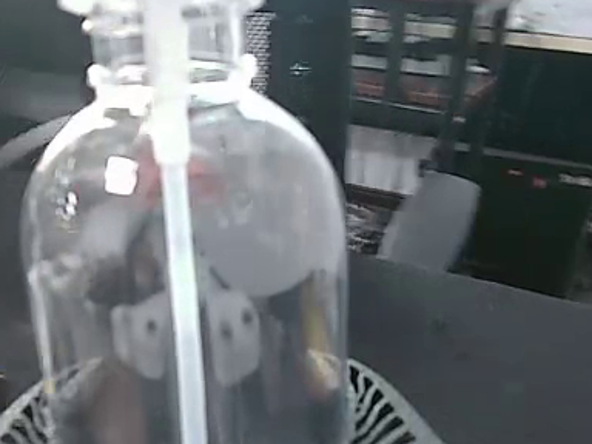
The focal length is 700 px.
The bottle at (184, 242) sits 11 cm from the camera.
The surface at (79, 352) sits 12 cm from the camera.
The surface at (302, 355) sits 13 cm from the camera.
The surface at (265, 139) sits 12 cm from the camera.
